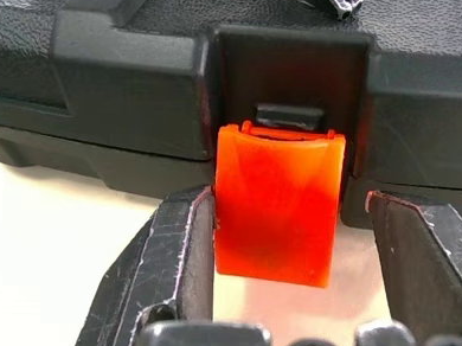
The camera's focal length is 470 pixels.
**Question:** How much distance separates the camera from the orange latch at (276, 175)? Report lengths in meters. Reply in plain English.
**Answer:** The orange latch at (276, 175) sits 0.107 meters from the camera.

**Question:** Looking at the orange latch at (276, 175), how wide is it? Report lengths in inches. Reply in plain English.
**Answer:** Width-wise, the orange latch at (276, 175) comes in at 1.1 inches.

